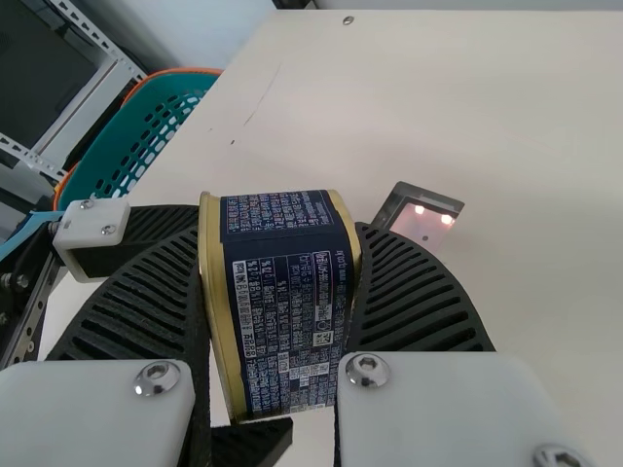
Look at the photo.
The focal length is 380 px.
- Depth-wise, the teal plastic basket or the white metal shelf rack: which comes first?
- The teal plastic basket
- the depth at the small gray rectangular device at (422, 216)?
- 30.5 centimetres
